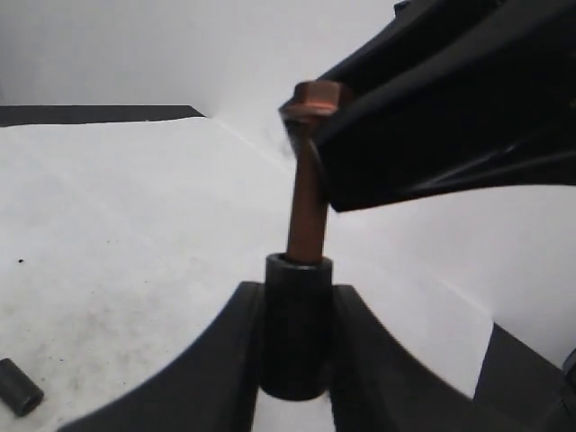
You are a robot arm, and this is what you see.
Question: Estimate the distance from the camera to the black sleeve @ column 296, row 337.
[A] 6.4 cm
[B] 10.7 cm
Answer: B

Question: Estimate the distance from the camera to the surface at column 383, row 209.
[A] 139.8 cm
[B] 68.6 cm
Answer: B

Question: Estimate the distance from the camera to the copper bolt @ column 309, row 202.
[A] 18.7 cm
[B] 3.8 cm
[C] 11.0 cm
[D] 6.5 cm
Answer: C

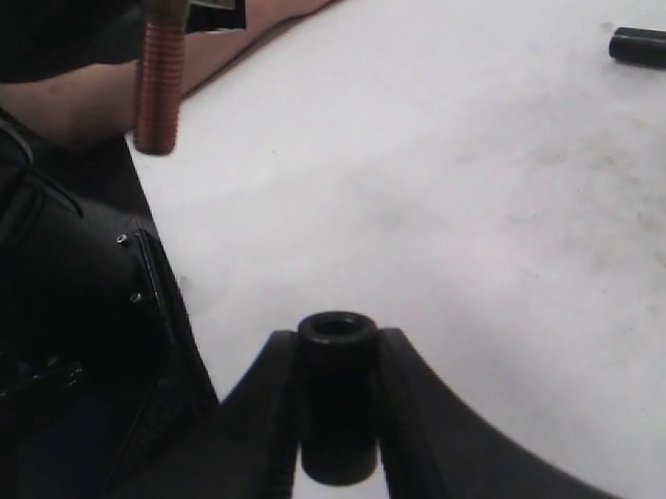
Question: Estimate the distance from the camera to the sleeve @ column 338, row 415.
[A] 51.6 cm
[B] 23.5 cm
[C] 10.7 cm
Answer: C

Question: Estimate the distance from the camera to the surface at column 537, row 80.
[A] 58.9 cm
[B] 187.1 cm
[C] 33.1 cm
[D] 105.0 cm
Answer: C

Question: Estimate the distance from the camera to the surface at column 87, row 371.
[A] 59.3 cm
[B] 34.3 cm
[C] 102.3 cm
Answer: B

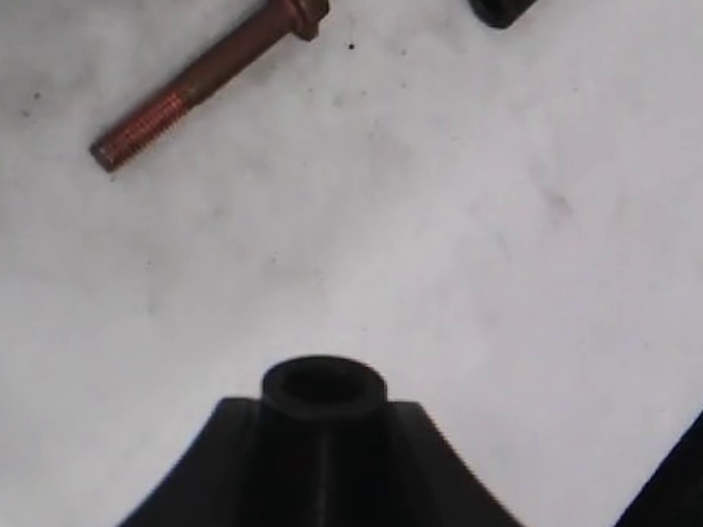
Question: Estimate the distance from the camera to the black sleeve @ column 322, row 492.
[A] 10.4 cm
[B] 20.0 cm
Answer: A

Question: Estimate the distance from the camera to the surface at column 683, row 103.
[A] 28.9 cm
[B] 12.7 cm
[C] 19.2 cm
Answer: A

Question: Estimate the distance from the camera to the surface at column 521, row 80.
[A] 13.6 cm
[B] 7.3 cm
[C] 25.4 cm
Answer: C

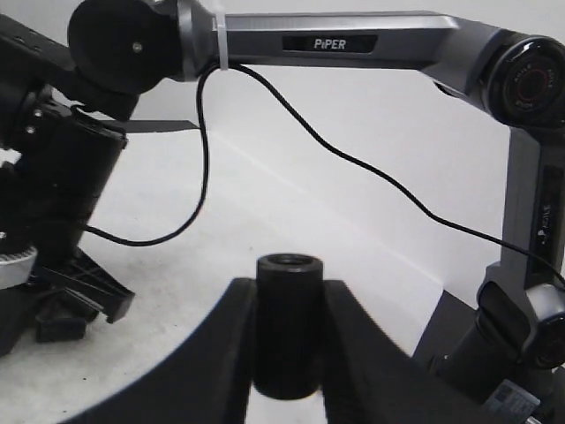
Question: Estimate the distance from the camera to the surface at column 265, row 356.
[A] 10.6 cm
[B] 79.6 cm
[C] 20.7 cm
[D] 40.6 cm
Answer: A

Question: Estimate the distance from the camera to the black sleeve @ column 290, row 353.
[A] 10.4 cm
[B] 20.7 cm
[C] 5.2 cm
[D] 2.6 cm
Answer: A

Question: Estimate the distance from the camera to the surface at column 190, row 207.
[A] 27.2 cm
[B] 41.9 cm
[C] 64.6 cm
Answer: C

